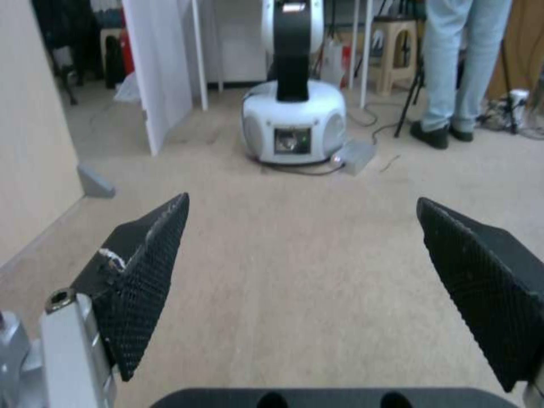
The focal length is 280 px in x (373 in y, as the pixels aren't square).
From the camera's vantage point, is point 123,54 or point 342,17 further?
point 342,17

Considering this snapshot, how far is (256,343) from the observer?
0.650m

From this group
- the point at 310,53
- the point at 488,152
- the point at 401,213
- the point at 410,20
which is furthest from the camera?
the point at 410,20

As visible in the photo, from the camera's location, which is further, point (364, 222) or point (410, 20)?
point (410, 20)

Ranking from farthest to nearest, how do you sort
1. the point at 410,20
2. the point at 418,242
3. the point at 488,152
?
the point at 410,20 → the point at 488,152 → the point at 418,242

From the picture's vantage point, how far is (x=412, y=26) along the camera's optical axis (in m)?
1.892

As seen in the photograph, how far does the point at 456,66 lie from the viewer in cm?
130.6

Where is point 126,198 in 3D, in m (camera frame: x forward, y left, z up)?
(1.162, 0.613, 0.024)

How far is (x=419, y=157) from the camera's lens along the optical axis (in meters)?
1.331

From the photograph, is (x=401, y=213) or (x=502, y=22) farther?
(x=502, y=22)

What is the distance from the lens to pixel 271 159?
127.0 centimetres

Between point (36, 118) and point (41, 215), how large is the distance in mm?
265

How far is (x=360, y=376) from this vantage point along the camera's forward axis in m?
0.582

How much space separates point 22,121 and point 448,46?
173.8cm

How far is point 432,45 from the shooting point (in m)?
1.298

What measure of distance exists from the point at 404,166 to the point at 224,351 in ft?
3.412

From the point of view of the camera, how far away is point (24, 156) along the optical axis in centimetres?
95.1

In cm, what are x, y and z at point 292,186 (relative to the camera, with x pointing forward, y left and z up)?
(117.0, -8.6, 6.2)

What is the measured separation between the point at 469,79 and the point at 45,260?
1897 mm

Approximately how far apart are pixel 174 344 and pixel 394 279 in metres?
0.598

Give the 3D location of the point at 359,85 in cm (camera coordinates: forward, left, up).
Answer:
(231.8, -73.7, 75.9)

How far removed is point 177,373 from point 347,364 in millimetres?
373

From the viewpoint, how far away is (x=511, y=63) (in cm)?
178.9
